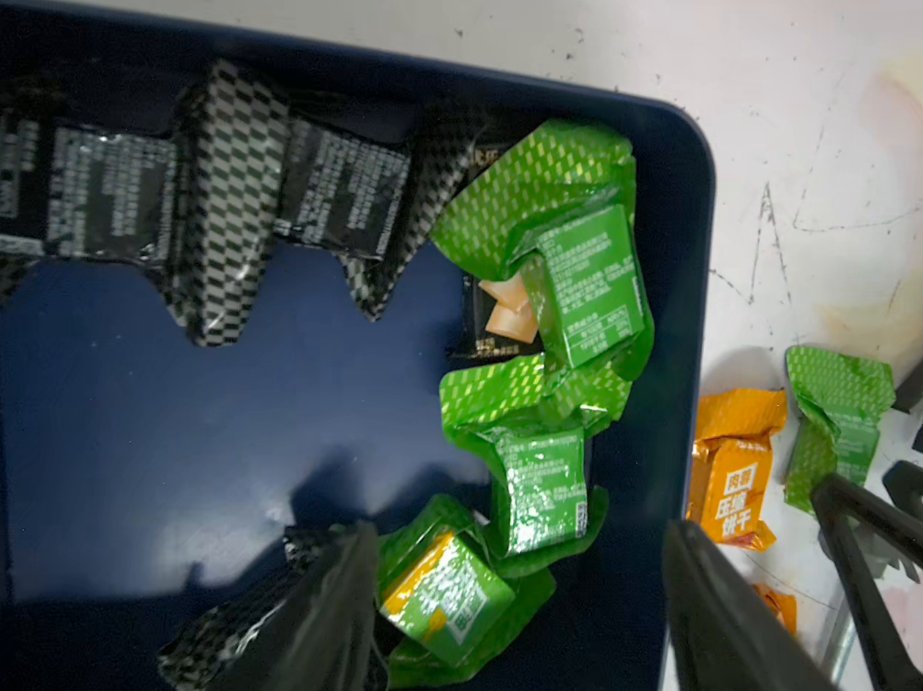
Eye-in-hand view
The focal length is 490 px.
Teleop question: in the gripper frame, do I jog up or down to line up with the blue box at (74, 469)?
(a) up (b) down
b
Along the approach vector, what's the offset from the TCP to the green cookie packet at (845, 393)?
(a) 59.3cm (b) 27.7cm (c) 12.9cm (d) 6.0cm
c
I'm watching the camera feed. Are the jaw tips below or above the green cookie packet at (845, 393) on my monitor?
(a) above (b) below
b
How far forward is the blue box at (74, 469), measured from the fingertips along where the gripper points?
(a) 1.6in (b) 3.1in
a
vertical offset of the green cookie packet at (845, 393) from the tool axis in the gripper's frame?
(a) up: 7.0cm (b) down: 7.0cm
b
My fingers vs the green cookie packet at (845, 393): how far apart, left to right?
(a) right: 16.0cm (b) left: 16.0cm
a
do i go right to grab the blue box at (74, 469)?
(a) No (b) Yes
a
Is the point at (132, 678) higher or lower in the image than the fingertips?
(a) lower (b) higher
a
